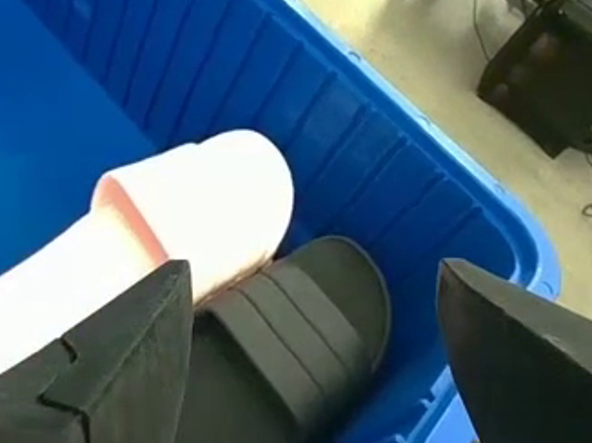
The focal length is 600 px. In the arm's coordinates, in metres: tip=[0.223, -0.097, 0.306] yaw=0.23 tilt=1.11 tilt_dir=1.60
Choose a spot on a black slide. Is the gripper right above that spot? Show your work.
Black slide: pixel (295, 340)
Spot straight below the gripper: below the image
Gap right in the image: about 0.079 m
Gap up in the image: about 0.095 m
Image right, in the arm's axes = (cos(yaw), sin(yaw)) = (cos(0.23), sin(0.23)) = (0.974, 0.228)
Image up, in the arm's axes = (-sin(yaw), cos(yaw)) = (-0.228, 0.974)
Move = gap right * image right + gap up * image up = 0.079 * (0.974, 0.228) + 0.095 * (-0.228, 0.974) = (0.055, 0.111) m
Target = tip + move = (0.223, -0.097) + (0.055, 0.111) = (0.278, 0.014) m
Distance to move = sqrt(0.055^2 + 0.111^2) = 0.124 m
Lined up (within 0.02 m)? 0.124 >= 0.02, so no
